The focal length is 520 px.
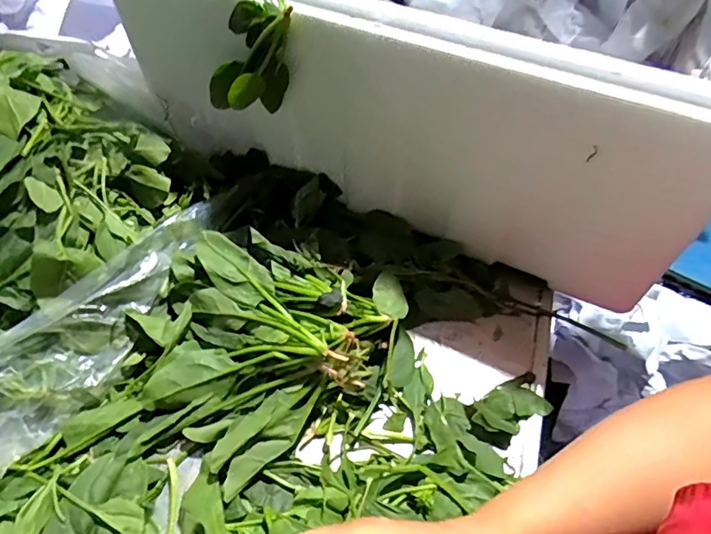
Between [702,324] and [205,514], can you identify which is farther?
[702,324]

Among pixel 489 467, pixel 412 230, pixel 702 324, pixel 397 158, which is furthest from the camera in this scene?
pixel 702 324

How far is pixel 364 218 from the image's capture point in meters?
0.602

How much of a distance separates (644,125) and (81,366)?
0.515 metres

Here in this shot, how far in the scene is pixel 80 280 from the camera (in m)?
0.483

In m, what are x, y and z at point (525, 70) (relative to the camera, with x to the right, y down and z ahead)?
(0.127, -0.146, 0.393)

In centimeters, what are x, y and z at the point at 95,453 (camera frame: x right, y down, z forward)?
(-23.3, 16.7, 46.6)

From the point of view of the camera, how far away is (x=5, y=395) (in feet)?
1.499

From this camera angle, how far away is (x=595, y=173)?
44.4cm

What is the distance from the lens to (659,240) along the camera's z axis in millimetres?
464

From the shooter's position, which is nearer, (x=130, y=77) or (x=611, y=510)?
(x=611, y=510)

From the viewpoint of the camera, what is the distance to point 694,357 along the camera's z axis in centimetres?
108.8

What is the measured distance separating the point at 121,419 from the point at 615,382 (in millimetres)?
896

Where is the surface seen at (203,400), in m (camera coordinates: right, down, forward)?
(-0.138, 0.121, 0.473)

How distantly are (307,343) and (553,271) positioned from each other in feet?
0.877

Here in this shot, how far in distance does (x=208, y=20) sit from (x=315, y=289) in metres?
0.273

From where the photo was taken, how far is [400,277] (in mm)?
541

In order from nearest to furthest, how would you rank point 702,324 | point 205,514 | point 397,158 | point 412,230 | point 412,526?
point 412,526
point 205,514
point 397,158
point 412,230
point 702,324

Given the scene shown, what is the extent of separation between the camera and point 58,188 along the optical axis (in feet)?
1.638

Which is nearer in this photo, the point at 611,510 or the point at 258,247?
the point at 611,510

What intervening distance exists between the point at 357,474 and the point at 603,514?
209 mm

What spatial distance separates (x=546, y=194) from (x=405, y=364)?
20.9 cm

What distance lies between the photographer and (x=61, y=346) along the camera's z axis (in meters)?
0.484
